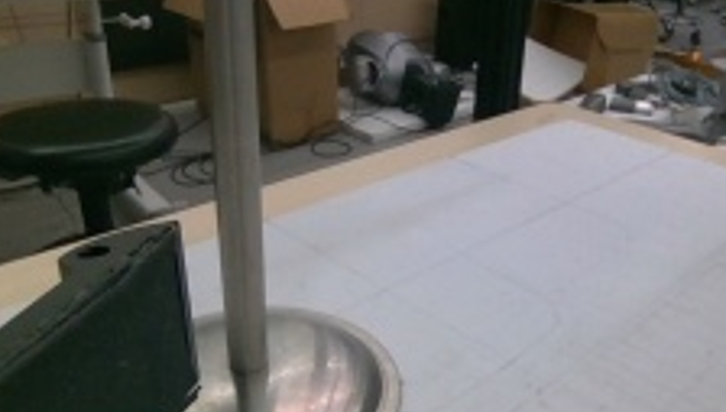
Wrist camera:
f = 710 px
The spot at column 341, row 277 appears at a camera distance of 46.4 centimetres.
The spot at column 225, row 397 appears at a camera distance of 34.4 centimetres.
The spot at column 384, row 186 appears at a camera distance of 60.2 centimetres.
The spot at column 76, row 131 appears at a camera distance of 130.8 centimetres.
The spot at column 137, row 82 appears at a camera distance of 279.3 centimetres.
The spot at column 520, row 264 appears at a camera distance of 47.9 centimetres.
